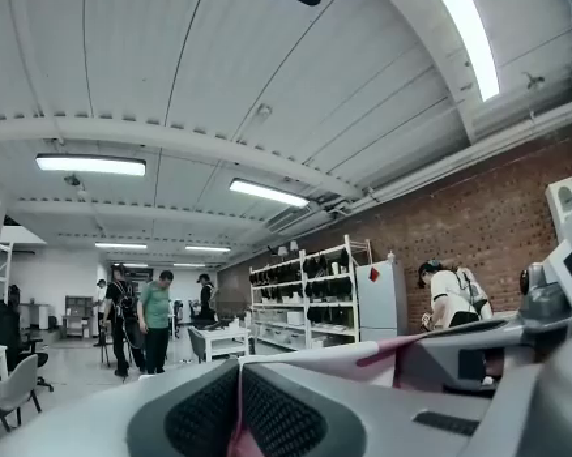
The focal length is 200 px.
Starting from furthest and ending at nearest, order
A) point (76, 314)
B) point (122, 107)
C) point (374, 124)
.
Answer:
point (76, 314) > point (374, 124) > point (122, 107)

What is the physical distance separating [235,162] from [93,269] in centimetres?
479.8

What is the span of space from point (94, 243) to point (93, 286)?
49.55 inches

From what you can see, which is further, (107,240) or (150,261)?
(150,261)

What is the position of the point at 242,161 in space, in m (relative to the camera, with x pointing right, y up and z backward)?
(-0.465, 0.768, -2.165)

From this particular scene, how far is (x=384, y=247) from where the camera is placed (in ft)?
10.50

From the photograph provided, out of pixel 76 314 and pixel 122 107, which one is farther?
pixel 76 314

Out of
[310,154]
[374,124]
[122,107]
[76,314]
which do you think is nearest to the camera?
[122,107]

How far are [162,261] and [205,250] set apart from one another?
122.0cm

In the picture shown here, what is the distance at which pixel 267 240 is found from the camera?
15.453ft

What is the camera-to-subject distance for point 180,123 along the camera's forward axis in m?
1.66

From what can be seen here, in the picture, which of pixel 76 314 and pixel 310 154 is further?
pixel 76 314

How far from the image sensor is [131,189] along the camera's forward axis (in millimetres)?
2318

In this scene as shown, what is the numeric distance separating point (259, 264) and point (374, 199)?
321.2cm

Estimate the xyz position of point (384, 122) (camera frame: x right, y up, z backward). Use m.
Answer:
(1.067, 1.131, -2.007)

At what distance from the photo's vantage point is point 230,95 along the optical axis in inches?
61.12

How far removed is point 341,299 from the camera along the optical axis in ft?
9.65

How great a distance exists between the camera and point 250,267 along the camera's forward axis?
5086 mm

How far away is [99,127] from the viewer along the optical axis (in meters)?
1.30

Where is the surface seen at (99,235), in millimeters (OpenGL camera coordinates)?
(-4092, 11, -3175)

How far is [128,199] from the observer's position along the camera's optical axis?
2487 mm

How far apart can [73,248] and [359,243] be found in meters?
6.69

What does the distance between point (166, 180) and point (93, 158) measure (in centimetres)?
106.5
